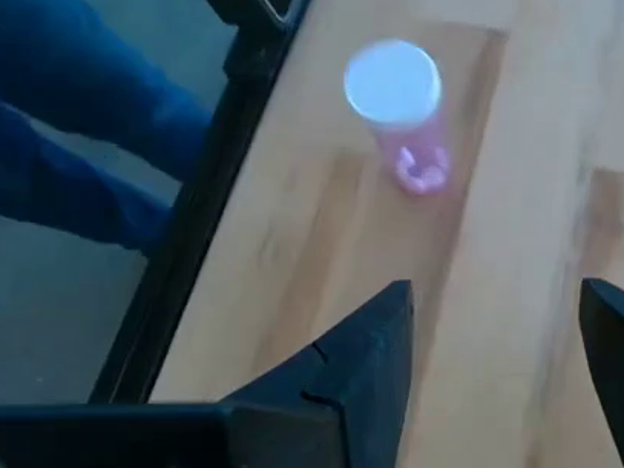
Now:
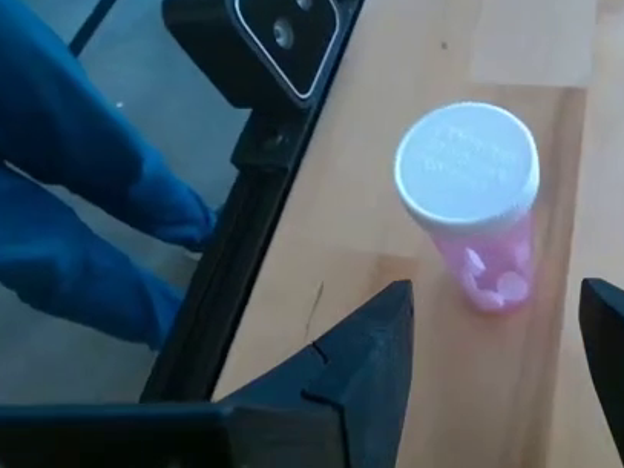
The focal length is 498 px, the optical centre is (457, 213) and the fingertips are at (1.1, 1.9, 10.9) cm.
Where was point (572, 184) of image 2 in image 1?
[486, 111]
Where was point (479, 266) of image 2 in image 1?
[410, 160]
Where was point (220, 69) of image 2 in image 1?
out of view
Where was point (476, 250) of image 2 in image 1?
[408, 149]
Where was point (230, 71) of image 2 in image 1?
out of view
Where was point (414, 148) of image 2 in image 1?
[360, 71]
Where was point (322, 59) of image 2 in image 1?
out of view
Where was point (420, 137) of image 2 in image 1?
[365, 64]
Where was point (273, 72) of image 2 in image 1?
out of view
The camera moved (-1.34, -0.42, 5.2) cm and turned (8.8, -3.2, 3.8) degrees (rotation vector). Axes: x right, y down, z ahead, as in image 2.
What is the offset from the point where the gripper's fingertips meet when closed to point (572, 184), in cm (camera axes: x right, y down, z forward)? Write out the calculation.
In image 1: (486, 111)
Lens distortion: small
With the camera's turn undone = (486, 111) rotated by (-8.8, 3.2, -3.8) degrees = (509, 186)
Disparity in x = 509 - 572 = -63 px
Pixels from centre = 509 - 457 = 52 px
Depth = (focal length * move right - pixels from centre * move ahead) / disparity = (498 * (-1.34) - 52 * 5.2) / (-63) = (-667.32 - 270.4) / (-63) = -937.72 / (-63) = 14.9 cm
Right of the camera = (x - centre x) * depth / focal length = (572 - 457) * 14.9 / 498 = 3.4 cm
Down from the camera = (y - centre y) * depth / focal length = (184 - 213) * 14.9 / 498 = -0.9 cm
From the fingertips = (right, down, depth) - fingertips = (3.4, -0.9, 14.9) - (1.1, 1.9, 10.9) = (2.3, -2.8, 4.0) cm
Between the fingers? no
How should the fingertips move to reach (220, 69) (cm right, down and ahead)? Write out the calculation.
In image 1: out of view, so can't triangulate
Depth: about 15.0 cm
Right of the camera = (x - centre x) * depth / focal length = (220 - 457) * 15.0 / 498 = -7.1 cm
Down from the camera = (y - centre y) * depth / focal length = (69 - 213) * 15.0 / 498 = -4.3 cm
From the fingertips = (right, down, depth) - fingertips = (-7.1, -4.3, 15.0) - (1.1, 1.9, 10.9) = (-8.2, -6.2, 4.1) cm
Between the fingers? no
